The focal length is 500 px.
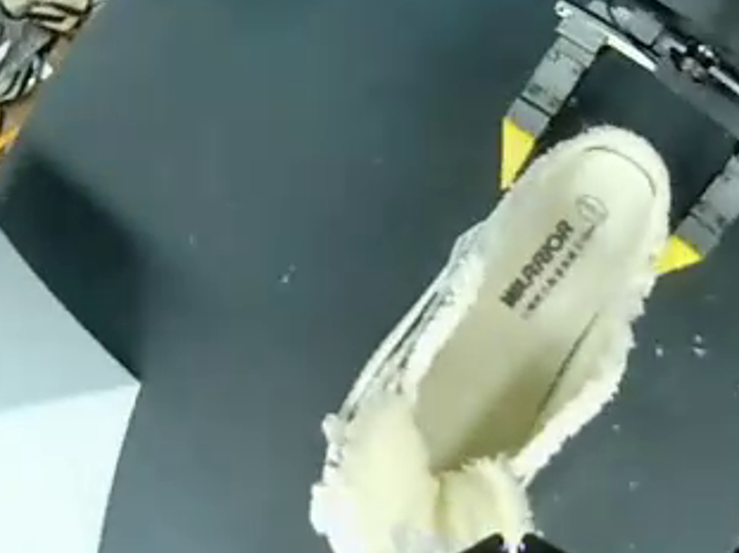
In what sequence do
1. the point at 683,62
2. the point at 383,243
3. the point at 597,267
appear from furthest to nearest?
the point at 383,243 > the point at 597,267 > the point at 683,62

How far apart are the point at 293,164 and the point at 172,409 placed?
0.168 meters

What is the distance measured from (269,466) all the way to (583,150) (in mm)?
246

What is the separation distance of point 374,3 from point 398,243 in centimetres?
16.6

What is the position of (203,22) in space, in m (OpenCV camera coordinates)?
(-0.136, -0.191, 0.331)

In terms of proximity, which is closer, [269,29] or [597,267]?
[597,267]

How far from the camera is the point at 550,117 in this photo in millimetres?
223

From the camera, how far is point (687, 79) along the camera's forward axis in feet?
0.574

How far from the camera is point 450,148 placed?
0.913 ft

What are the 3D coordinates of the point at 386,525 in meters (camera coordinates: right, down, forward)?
(0.002, 0.075, 0.140)

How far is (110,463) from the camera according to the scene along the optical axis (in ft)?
1.009

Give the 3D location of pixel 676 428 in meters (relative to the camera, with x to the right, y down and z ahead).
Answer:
(0.169, 0.083, 0.233)

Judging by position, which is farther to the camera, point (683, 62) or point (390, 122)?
point (390, 122)

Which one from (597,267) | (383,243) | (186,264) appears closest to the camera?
(597,267)

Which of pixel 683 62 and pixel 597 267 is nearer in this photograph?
pixel 683 62

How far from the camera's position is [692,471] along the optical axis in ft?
0.747

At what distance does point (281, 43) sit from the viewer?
1.022 feet

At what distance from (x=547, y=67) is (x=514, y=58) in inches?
2.64

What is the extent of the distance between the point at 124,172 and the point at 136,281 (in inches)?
3.17

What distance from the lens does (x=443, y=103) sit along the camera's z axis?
11.11 inches

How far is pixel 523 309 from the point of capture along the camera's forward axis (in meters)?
0.238

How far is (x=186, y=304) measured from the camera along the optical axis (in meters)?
0.305

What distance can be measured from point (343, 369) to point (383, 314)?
38mm
